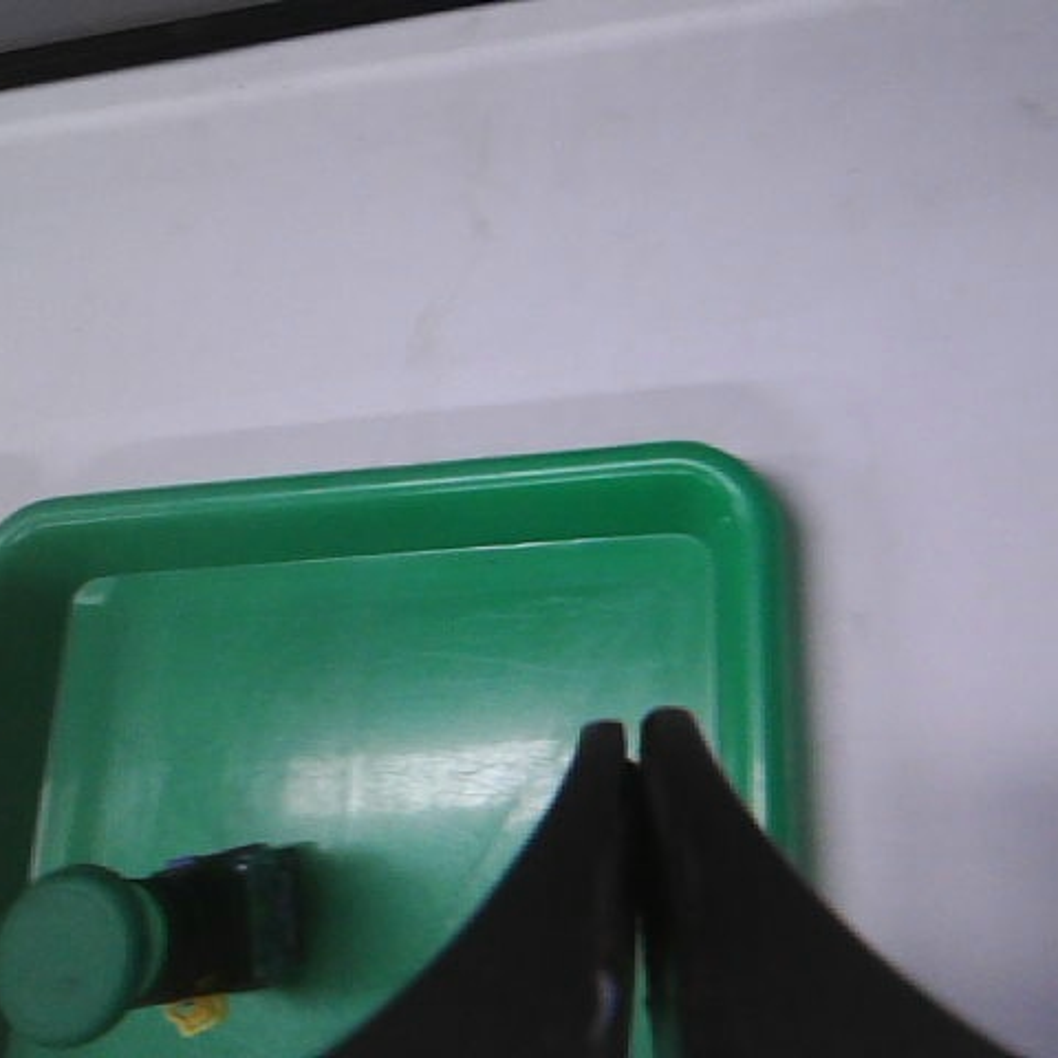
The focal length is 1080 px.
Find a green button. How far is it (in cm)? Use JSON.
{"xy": [78, 953], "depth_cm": 24.0}
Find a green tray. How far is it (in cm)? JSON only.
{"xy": [349, 666], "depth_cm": 33.3}
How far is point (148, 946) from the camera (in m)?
0.244
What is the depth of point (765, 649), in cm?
28.4
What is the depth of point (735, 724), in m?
0.288
